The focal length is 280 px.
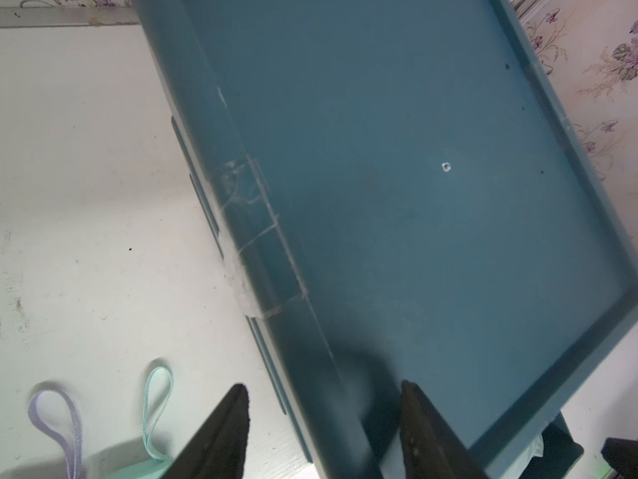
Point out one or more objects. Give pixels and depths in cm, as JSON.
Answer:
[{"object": "cabinet", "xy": [410, 187], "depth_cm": 11.8}]

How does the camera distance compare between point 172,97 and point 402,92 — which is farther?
point 402,92

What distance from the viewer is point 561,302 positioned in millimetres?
128

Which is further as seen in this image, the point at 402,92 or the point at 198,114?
the point at 402,92

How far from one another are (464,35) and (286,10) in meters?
0.095

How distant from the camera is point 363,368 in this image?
96mm

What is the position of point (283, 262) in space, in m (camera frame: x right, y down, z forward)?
(-0.011, 0.007, 0.091)

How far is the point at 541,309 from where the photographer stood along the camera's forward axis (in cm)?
12.4

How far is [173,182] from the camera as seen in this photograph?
309 millimetres

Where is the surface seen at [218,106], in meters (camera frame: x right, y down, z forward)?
(-0.033, -0.042, 0.095)

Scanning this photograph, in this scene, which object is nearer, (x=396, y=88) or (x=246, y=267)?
(x=246, y=267)

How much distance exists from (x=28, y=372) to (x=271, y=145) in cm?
30.2

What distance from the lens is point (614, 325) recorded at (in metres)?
0.130

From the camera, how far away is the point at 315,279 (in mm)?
97

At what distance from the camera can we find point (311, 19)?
0.386 feet

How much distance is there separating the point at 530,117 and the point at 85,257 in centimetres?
36.5

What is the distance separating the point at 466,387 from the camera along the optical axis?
106 mm

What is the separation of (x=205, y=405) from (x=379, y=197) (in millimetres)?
268
